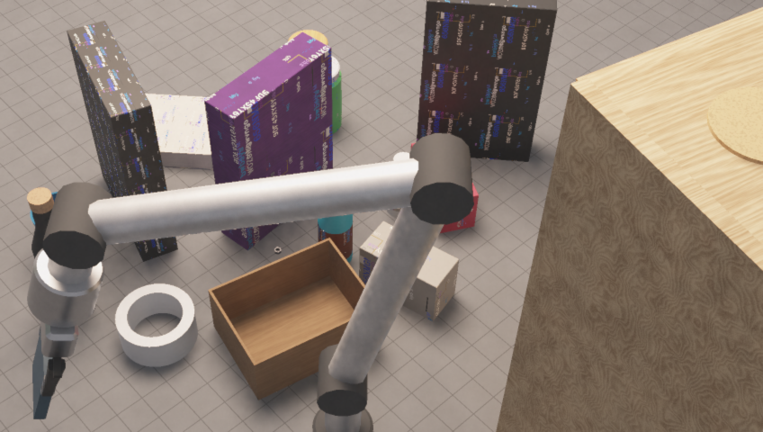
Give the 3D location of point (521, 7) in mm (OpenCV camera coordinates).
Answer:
(199, -296, 1470)

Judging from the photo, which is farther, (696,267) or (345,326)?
(345,326)

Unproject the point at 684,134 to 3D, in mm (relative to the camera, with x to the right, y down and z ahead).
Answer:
(250, -67, 853)

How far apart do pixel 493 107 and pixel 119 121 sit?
588 mm

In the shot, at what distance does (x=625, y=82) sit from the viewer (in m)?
0.90

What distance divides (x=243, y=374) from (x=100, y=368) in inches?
7.70

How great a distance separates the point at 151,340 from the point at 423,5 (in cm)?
90.4

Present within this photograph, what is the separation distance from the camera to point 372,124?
68.75 inches

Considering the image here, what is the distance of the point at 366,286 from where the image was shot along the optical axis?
1108 millimetres

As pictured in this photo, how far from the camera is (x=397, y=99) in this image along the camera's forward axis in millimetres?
1790

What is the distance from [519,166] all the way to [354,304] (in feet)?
1.32

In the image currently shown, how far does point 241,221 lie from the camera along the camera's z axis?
995 mm

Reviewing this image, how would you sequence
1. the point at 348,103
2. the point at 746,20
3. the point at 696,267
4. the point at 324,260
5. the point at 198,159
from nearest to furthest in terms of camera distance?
the point at 696,267 → the point at 746,20 → the point at 324,260 → the point at 198,159 → the point at 348,103

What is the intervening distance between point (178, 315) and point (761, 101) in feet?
2.88

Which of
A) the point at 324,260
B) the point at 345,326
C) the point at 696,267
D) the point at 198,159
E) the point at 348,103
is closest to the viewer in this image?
the point at 696,267

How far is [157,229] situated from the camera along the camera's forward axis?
1.00m

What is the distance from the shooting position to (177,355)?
1.41m

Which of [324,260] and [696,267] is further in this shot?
[324,260]

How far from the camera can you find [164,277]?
1516 mm

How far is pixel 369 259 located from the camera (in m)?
1.47

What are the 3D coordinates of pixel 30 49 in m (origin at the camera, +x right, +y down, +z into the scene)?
(-0.630, -0.298, 1.852)

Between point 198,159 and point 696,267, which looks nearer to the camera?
point 696,267

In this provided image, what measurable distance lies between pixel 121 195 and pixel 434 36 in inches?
20.23
